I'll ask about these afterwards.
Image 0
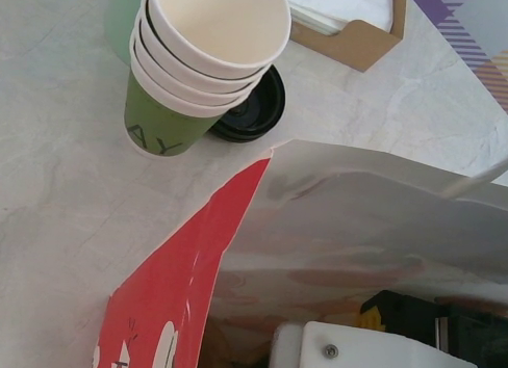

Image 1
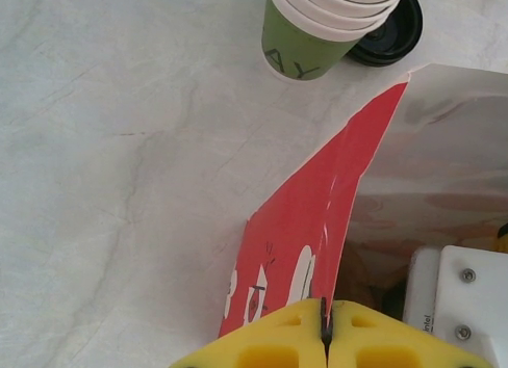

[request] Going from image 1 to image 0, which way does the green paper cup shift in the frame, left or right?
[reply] left
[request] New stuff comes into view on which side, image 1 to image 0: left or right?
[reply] right
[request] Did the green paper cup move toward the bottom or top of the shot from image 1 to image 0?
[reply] bottom
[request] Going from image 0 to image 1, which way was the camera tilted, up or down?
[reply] down
